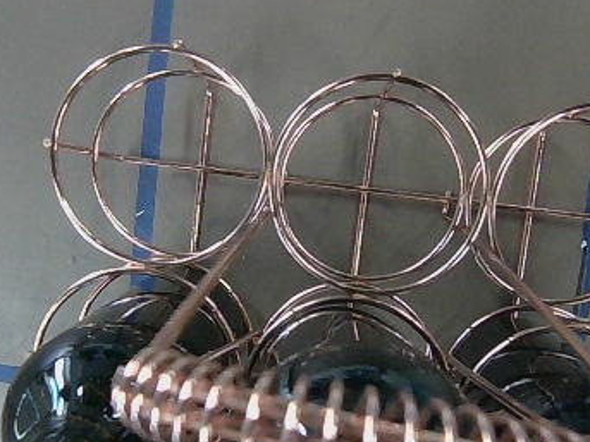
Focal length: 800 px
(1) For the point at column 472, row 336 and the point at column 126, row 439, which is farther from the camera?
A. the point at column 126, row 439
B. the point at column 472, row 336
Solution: B
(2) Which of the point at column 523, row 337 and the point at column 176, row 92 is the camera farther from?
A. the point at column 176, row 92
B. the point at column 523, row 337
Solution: A
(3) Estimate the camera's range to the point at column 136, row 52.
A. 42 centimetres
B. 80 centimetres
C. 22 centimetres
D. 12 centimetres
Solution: A
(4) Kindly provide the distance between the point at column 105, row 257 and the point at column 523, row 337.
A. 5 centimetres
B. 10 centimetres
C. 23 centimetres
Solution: C
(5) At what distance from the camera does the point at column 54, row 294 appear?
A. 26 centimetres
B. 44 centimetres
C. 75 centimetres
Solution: B
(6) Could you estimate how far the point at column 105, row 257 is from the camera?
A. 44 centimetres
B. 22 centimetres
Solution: A
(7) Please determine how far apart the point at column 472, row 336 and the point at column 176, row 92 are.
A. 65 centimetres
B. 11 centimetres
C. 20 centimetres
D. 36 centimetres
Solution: C
